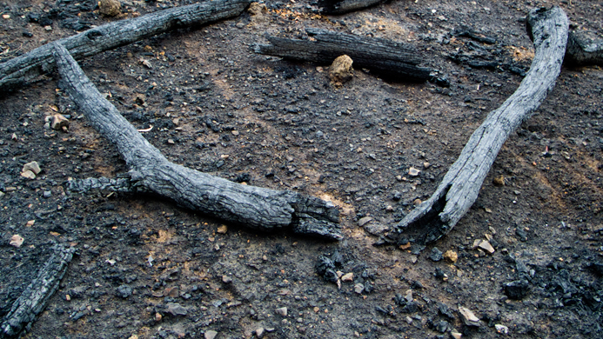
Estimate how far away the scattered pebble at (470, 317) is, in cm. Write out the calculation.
Edge pixels: (459, 306), (478, 327)
Physical size ≈ 16.9 cm
Apparent size = √((478 - 459)² + (327 - 306)²) = 28 px
Focal length ≈ 440 px
Depth = focal length × physical size / apparent size = 440 × 16.9 / 28 = 265.6 cm
